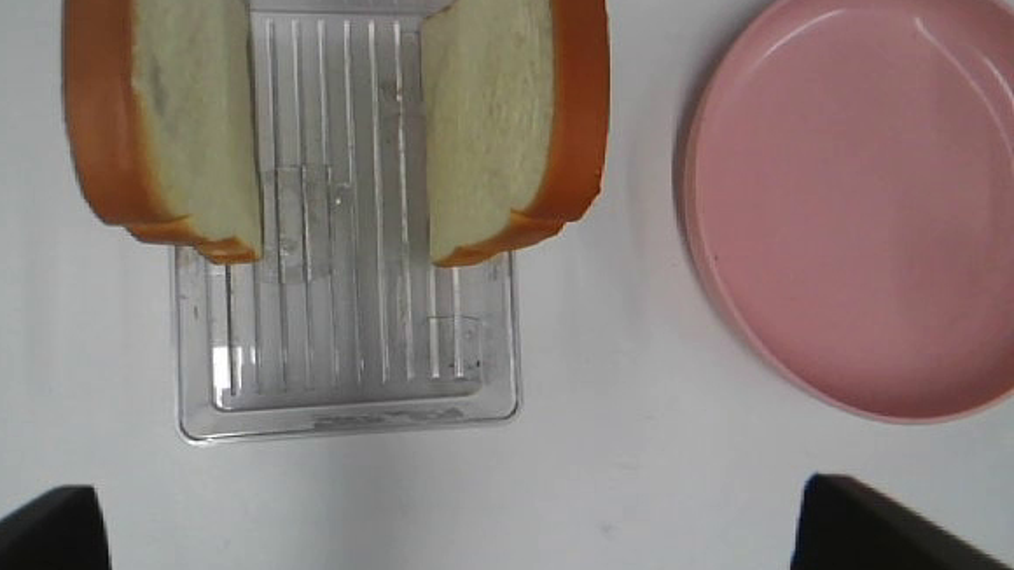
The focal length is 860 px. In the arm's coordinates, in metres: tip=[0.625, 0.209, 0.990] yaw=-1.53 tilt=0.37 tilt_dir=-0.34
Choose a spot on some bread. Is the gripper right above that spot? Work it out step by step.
Bread: pixel (158, 91)
Spot straight below the gripper: (352, 376)
Gap right in the picture ≈ -0.063 m
Gap up in the picture ≈ 0.094 m
Picture right, in the arm's axes = (cos(yaw), sin(yaw)) = (cos(-1.53), sin(-1.53)) = (0.041, -0.999)
Picture up, in the arm's axes = (-sin(yaw), cos(yaw)) = (0.999, 0.041)
Move = gap right × picture right + gap up × picture up = -0.063 × (0.041, -0.999) + 0.094 × (0.999, 0.041) = (0.091, 0.067) m
New position = tip + move = (0.625, 0.209) + (0.091, 0.067) = (0.716, 0.276) m
Length of the move = √(0.091² + 0.067²) = 0.113 m
Lined up (within 0.02 m)? 0.113 ≥ 0.02, so no
